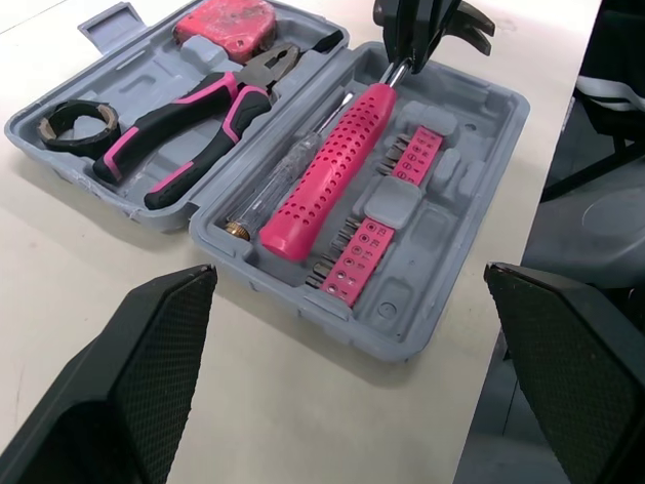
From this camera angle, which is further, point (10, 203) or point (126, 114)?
point (126, 114)

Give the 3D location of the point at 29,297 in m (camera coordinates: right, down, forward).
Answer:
(-0.133, 0.025, 0.180)

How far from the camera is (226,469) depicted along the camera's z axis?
14.8cm

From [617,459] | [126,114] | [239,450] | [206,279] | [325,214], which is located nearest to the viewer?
[617,459]

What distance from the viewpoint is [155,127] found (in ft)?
0.733

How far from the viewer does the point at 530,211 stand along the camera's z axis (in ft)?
0.739

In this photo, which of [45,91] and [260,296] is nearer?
[260,296]

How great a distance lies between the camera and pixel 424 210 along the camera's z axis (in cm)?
21.3

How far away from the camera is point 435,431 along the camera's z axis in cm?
15.9

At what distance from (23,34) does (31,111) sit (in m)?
0.125

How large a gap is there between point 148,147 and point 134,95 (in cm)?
4.9

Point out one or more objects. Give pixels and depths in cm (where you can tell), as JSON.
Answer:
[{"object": "black tape roll", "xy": [78, 122], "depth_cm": 23.0}, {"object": "pink-handled hammer", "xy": [333, 162], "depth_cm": 18.8}, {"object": "red tape measure", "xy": [229, 18], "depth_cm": 28.1}, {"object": "pink-and-black pliers", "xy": [190, 124], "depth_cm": 23.8}, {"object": "clear screwdriver", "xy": [291, 162]}]

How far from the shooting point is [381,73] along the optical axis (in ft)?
0.913

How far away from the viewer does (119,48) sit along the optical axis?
25.4cm

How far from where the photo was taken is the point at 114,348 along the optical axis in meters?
0.062

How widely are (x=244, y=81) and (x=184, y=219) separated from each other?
0.105m

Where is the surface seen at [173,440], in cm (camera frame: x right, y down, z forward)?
(-2.8, 3.8, 7.6)

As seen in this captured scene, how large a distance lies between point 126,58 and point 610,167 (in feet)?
3.207
